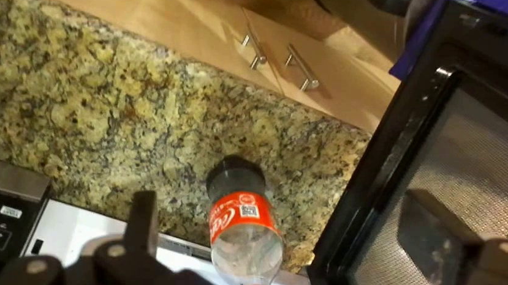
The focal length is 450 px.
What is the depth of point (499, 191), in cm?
37.7
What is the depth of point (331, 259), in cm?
57.2
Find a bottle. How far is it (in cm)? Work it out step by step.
Position in the image: (244, 230)
Opposite edges: (209, 235), (277, 229)
Span in pixels = √((277 − 209)² + (235 − 229)²) = 68 px
Physical span ≈ 6.8 cm
Distance from the camera = focal length × physical span ÷ span in pixels = 450 × 6.8 ÷ 68 = 45.0 cm
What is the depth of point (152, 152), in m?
0.552
